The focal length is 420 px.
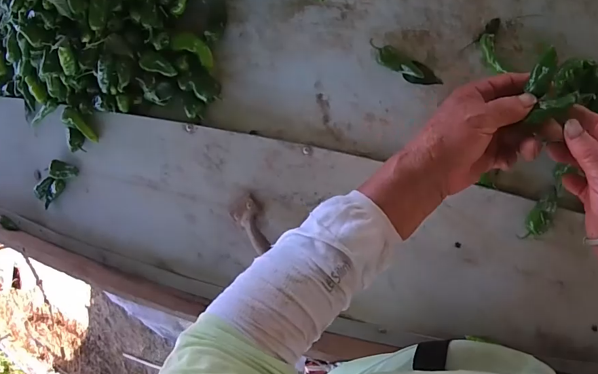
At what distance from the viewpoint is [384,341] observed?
456 millimetres

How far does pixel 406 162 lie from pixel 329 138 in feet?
0.526

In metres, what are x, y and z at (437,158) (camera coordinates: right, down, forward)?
(0.101, -0.022, 0.293)

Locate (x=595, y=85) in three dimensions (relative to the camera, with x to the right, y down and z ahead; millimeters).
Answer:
(300, -118, 346)

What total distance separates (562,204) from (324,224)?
26.2 cm

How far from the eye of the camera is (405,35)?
409 millimetres

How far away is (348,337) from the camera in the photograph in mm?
465

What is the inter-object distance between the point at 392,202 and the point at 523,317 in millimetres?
257

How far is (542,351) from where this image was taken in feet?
1.362

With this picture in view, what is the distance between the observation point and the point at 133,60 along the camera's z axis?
1.519 feet

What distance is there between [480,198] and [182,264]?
374 millimetres

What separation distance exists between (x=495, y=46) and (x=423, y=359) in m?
0.326

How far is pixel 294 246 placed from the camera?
313 millimetres

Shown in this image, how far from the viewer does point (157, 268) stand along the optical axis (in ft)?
1.776

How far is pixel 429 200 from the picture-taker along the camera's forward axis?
1.013 feet

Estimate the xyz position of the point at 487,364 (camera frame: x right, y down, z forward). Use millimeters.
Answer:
(163, 159, 317)

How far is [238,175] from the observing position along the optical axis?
1.544 feet
